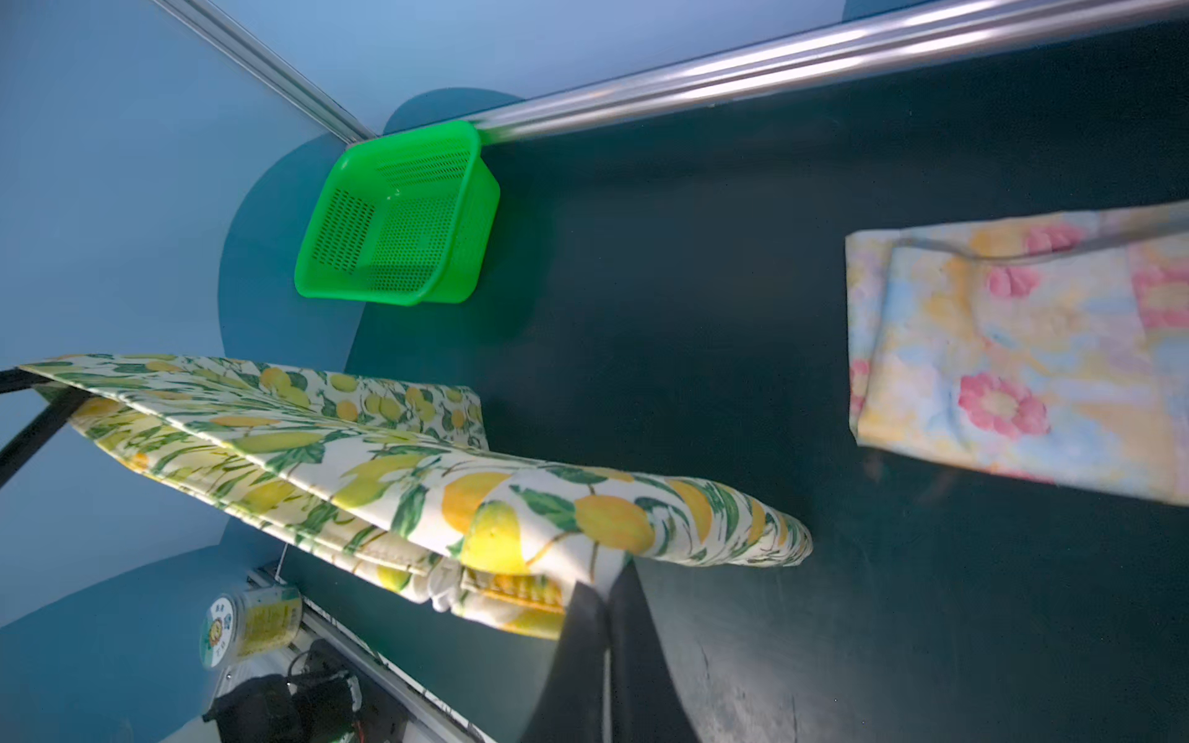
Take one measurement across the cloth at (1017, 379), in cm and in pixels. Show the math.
True size ≈ 20.0 cm
Edges: (1017, 218), (1017, 477)
Apparent size = 477 - 218 = 259 px
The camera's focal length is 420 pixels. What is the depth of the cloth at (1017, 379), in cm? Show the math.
Depth = focal length × true size / apparent size = 420 × 20.0 / 259 = 32.4 cm
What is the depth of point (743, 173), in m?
0.483
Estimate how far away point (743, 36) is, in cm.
42.8
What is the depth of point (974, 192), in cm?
37.5
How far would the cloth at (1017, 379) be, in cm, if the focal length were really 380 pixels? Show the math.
Depth = focal length × true size / apparent size = 380 × 20.0 / 259 = 29.3 cm
